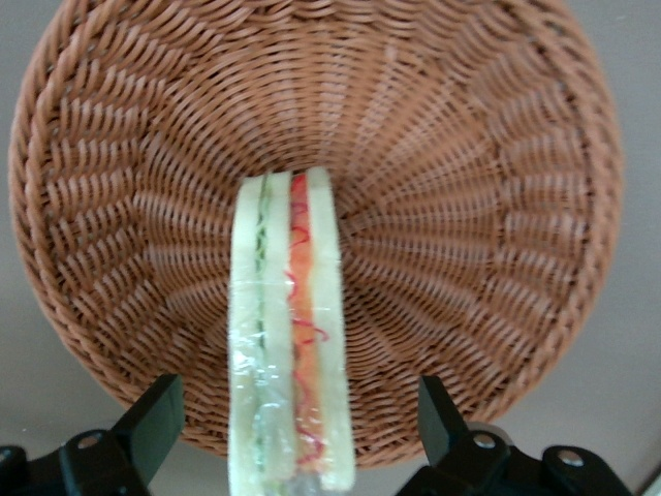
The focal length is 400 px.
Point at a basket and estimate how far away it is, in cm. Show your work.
Position in the image: (458, 118)
Opposite edges: (17, 234), (616, 234)
Size in the image = 616 - 17 = 599 px
Real size ~ 29.2 cm
Depth = focal length * real size / size in the image = 400 * 29.2 / 599 = 19.5 cm
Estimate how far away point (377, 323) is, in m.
0.257
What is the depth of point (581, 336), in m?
0.269
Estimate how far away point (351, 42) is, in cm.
20.3
